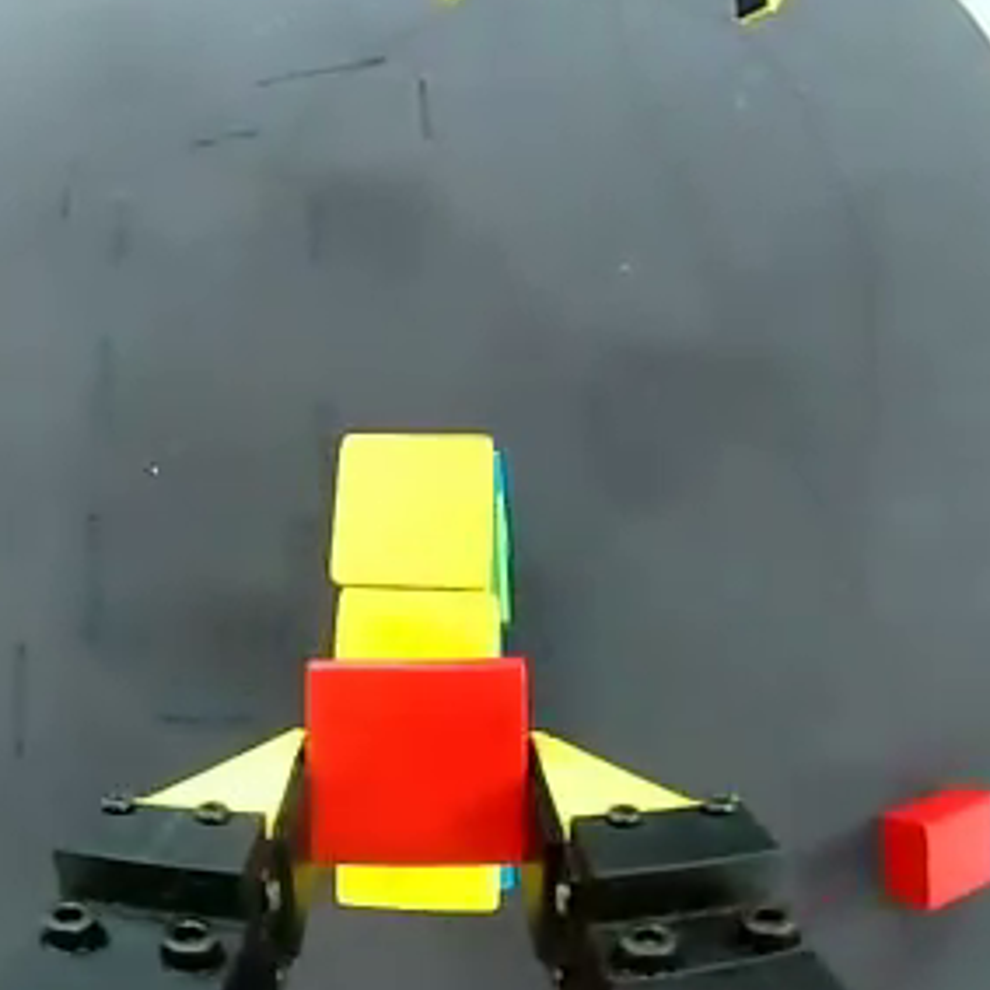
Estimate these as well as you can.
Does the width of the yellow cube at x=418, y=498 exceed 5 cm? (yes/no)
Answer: No
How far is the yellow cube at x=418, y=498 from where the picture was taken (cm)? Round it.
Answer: 14 cm
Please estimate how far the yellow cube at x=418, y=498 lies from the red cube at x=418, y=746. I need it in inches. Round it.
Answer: 2 in
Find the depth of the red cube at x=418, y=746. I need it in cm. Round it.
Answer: 10 cm
